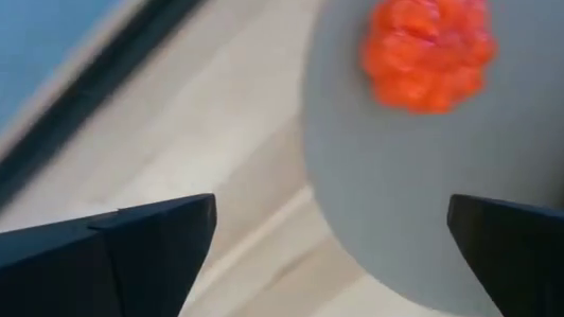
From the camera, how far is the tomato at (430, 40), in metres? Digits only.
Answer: 0.186
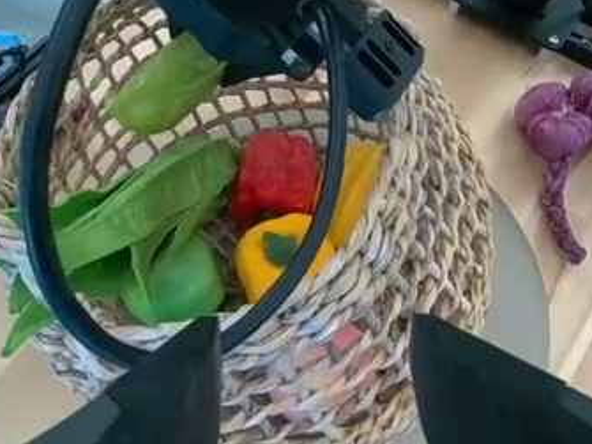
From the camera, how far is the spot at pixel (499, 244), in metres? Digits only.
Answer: 0.515
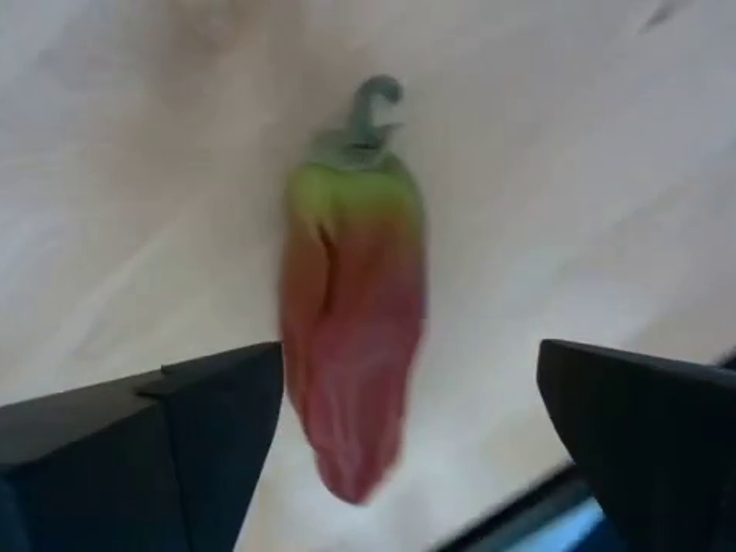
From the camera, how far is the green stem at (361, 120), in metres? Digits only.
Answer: 0.132
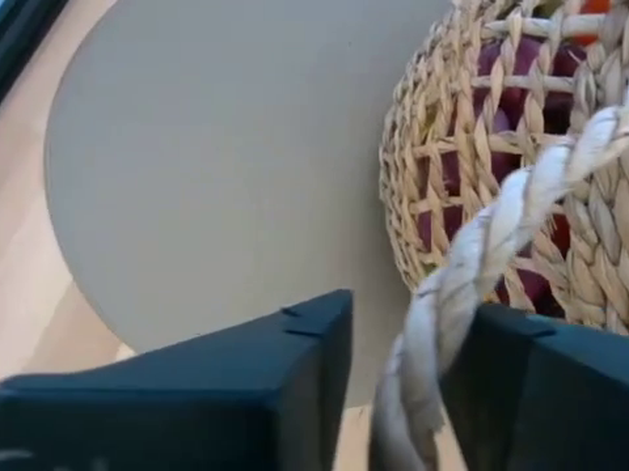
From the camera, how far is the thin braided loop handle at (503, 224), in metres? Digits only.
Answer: 0.090
